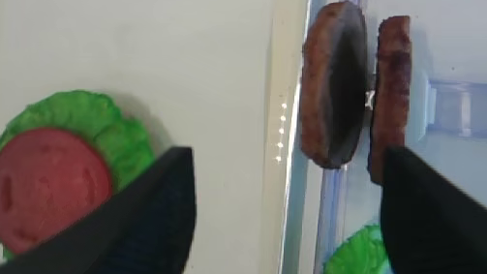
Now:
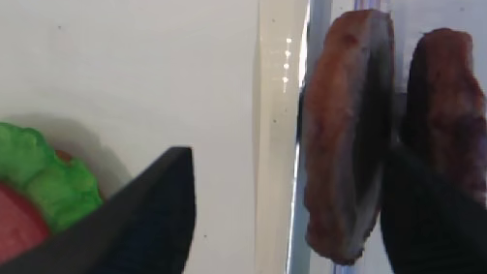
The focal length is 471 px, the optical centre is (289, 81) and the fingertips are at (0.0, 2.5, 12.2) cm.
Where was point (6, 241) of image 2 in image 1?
[77, 179]
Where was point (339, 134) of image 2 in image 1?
[322, 65]
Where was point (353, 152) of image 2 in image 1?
[331, 81]
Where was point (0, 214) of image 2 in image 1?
[74, 158]
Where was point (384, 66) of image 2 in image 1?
[358, 44]
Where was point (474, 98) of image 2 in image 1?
[404, 43]
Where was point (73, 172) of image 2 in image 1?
[131, 128]
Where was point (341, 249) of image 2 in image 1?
[322, 147]
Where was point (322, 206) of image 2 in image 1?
[310, 116]
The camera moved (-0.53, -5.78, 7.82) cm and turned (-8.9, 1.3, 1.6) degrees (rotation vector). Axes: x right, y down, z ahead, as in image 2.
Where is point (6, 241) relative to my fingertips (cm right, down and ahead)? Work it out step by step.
Same point in image 1: (77, 179)
Lens distortion: small
With the camera's turn undone = (77, 179) rotated by (8.9, -1.3, -1.6) degrees = (70, 111)
Parallax in y = 111 − 241 = -130 px
Pixels from centre = 111 − 81 = 30 px
Depth = (focal length × move down − pixels from centre × move ahead) ÷ parallax = (471 × (-5.78) − 30 × 7.82) ÷ (-130) = (-2722.38 − 234.6) ÷ (-130) = -2956.98 ÷ (-130) = 22.7 cm
Right of the camera ≈ -13.4 cm
Down from the camera ≈ 7.7 cm
Offset = (right, down, depth) − fingertips = (-13.4, 7.7, 22.7) − (0.0, 2.5, 12.2) = (-13.4, 5.2, 10.5) cm
If I closed now, would that point be between the fingertips? no
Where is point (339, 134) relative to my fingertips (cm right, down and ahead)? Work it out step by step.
Same point in image 1: (322, 65)
Lens distortion: small
With the camera's turn undone = (322, 65) rotated by (8.9, -1.3, -1.6) degrees = (310, -10)
Parallax in y = -10 − 134 = -144 px
Pixels from centre = -10 − 81 = -91 px
Depth = (focal length × move down − pixels from centre × move ahead) ÷ parallax = (471 × (-5.78) − (-91) × 7.82) ÷ (-144) = (-2722.38 − (-711.62)) ÷ (-144) = -2010.76 ÷ (-144) = 14.0 cm
Right of the camera = (x − centre x) × depth ÷ focal length = (339 − 289) × 14.0 ÷ 471 = 1.5 cm
Down from the camera = (y − centre y) × depth ÷ focal length = (134 − 81) × 14.0 ÷ 471 = 1.6 cm
Offset = (right, down, depth) − fingertips = (1.5, 1.6, 14.0) − (0.0, 2.5, 12.2) = (1.5, -0.9, 1.8) cm
If I closed now, would that point be between the fingertips? no
